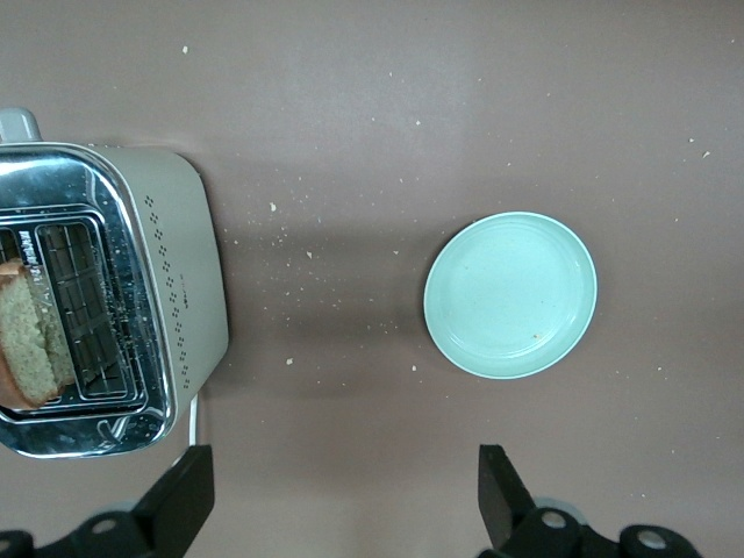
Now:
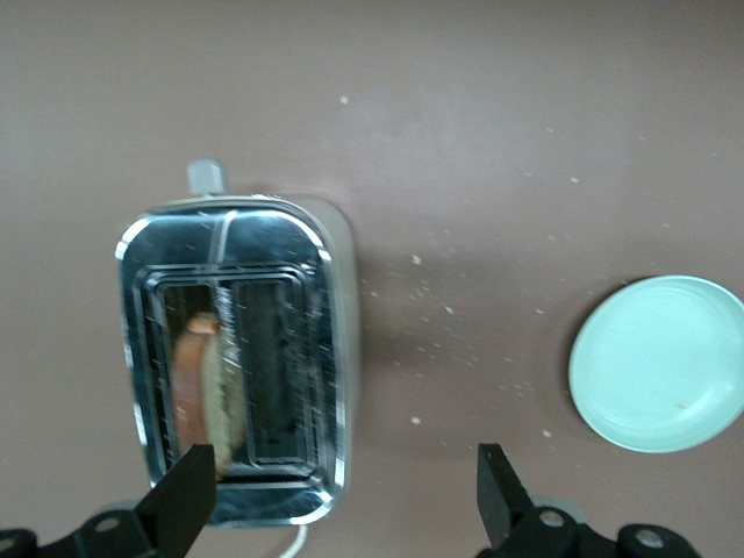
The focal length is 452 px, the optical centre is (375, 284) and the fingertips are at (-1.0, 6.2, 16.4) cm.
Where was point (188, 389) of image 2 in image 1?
out of view
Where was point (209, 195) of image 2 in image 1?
[7, 142]
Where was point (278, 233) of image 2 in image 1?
[67, 175]
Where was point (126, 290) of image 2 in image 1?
out of view
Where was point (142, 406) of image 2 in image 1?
out of view
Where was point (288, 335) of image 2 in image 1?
[98, 274]
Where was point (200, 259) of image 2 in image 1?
out of view
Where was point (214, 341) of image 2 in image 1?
[22, 282]
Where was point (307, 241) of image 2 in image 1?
[97, 182]
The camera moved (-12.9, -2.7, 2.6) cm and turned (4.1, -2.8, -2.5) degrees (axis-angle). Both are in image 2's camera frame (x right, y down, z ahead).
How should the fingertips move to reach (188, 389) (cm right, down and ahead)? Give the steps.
Same point in image 1: out of view, so can't triangulate
Estimated depth ≈ 27.2 cm
Right of the camera = (x - centre x) × depth / focal length = (188 - 375) × 27.2 / 452 = -11.3 cm
Down from the camera = (y - centre y) × depth / focal length = (389 - 284) × 27.2 / 452 = 6.3 cm
Offset = (right, down, depth) - fingertips = (-11.3, 6.3, 27.2) - (-1.0, 6.2, 16.4) = (-10.3, 0.1, 10.8) cm
Would closing now pinch that exact spot? no
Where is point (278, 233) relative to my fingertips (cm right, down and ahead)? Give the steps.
Same point in image 1: (67, 175)
Lens distortion: small
With the camera's turn undone = (67, 175) rotated by (-4.1, 2.8, 2.5) degrees = (107, 199)
Parallax in x = 107 - 278 = -171 px
Pixels from centre = 107 - 375 = -268 px
Depth = (focal length × move right - pixels from centre × move ahead) / parallax = (452 × (-12.9) - (-268) × 2.6) / (-171) = (-5830.8 - (-696.8)) / (-171) = -5134 / (-171) = 30.0 cm
Right of the camera = (x - centre x) × depth / focal length = (278 - 375) × 30.0 / 452 = -6.4 cm
Down from the camera = (y - centre y) × depth / focal length = (233 - 284) × 30.0 / 452 = -3.4 cm
Offset = (right, down, depth) - fingertips = (-6.4, -3.4, 30.0) - (-1.0, 6.2, 16.4) = (-5.4, -9.6, 13.6) cm
Would closing now pinch that exact spot? no
